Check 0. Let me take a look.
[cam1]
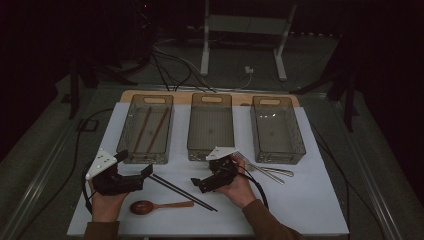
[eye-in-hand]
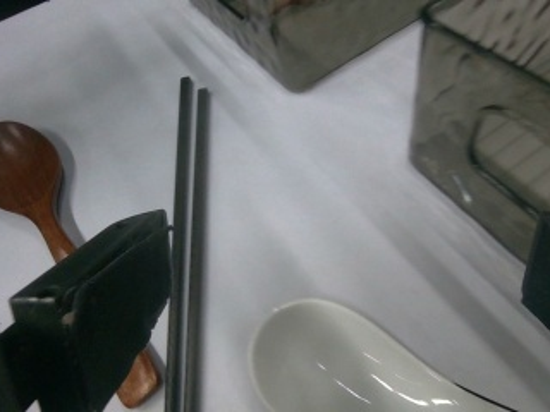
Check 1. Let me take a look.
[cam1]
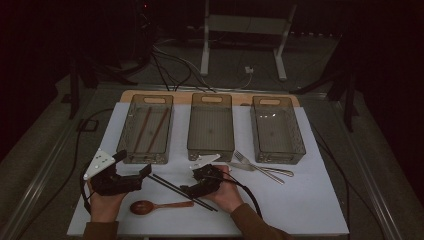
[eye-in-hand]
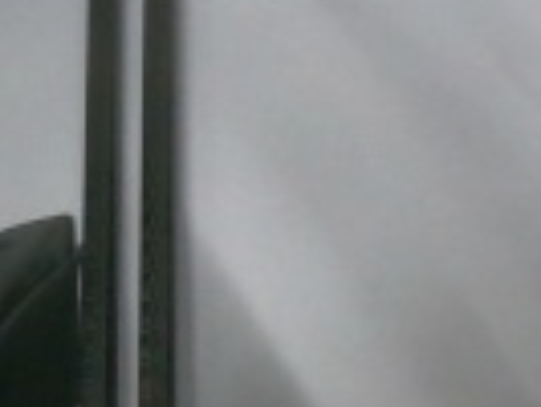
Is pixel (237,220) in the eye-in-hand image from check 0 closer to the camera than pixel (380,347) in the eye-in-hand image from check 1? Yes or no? no
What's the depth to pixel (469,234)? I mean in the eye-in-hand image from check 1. 13.6 centimeters
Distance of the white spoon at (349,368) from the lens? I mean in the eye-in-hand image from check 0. 13.2 centimeters
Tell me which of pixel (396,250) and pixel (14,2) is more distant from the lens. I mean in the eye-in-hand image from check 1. pixel (14,2)
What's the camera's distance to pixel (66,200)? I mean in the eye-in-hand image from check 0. 21.1 centimeters
